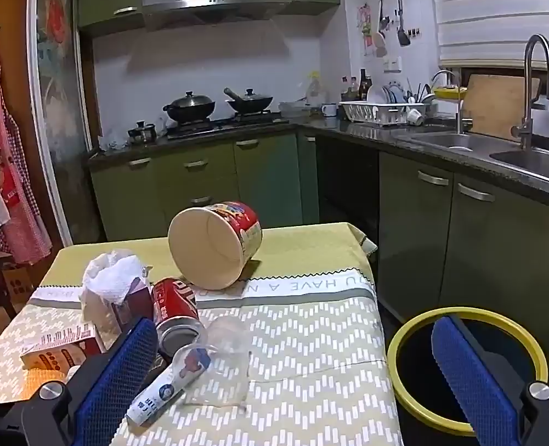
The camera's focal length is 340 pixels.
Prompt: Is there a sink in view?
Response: Yes

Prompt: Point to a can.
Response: x=175, y=310

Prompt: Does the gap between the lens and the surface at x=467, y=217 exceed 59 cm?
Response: Yes

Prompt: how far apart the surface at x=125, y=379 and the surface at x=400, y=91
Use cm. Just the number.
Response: 200.2

